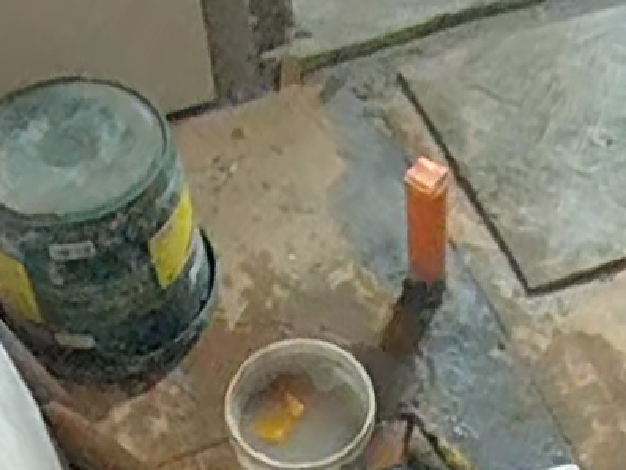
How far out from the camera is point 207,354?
1.496 metres

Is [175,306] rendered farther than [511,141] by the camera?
No

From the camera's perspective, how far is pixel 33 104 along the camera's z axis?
1380mm

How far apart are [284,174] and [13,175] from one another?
0.532 m

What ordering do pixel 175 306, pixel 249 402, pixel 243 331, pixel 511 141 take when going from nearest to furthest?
pixel 249 402 → pixel 175 306 → pixel 243 331 → pixel 511 141

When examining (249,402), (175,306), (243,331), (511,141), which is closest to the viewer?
(249,402)

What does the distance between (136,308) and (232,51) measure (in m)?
0.603

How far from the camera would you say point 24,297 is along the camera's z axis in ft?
4.539

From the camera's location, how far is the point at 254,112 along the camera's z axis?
1824mm

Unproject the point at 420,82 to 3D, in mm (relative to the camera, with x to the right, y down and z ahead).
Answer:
(196, -278, 1852)

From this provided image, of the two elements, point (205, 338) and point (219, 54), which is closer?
point (205, 338)

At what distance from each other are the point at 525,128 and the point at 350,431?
749 mm

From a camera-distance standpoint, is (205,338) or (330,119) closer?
(205,338)

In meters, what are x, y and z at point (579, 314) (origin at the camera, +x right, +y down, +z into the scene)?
(0.411, 0.123, 1.538)

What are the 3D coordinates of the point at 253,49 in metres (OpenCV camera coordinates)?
(-0.104, -0.327, 1.821)

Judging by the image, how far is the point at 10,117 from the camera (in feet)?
4.481

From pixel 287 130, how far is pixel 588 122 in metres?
0.529

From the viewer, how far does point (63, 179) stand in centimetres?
131.0

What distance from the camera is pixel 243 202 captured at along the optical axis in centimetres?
169.9

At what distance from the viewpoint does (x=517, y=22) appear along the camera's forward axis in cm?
189.2

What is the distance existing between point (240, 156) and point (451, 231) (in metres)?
0.394

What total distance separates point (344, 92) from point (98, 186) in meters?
0.692

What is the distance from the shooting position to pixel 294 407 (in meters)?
1.283
